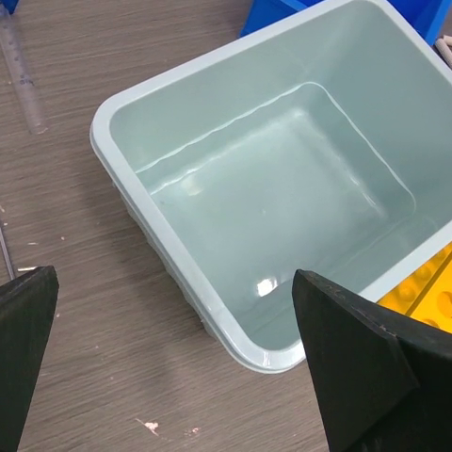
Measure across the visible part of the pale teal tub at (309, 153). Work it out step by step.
Physical span ≈ 21.0 cm
Edges: (214, 51), (399, 282)
Apparent span = √((399 − 214)² + (282 − 51)²) = 296 px
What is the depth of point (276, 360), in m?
0.238
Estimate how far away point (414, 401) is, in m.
0.073
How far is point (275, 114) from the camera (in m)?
0.454
